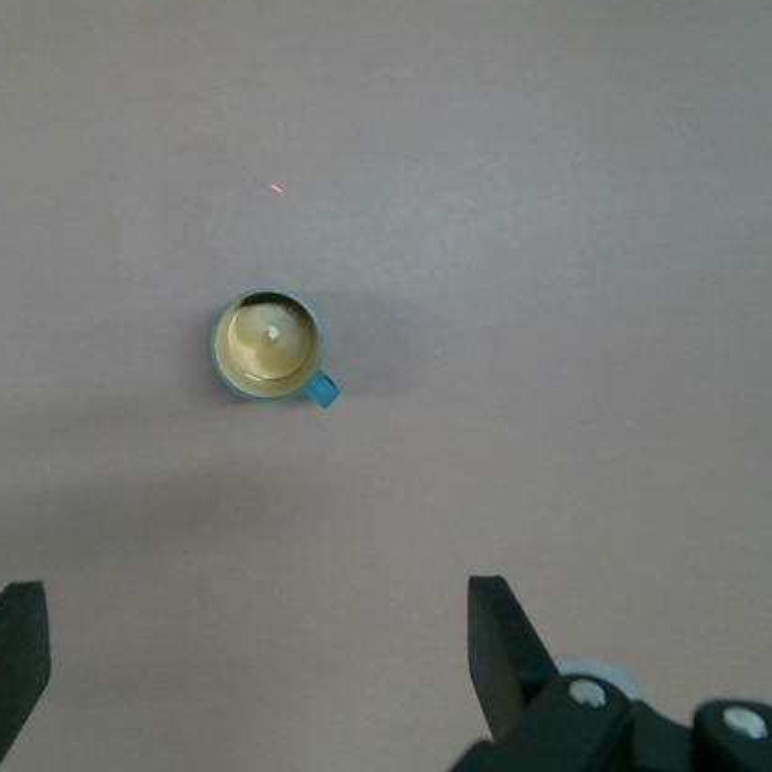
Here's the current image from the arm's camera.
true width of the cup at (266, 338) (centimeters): 9.5
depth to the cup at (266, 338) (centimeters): 61.9
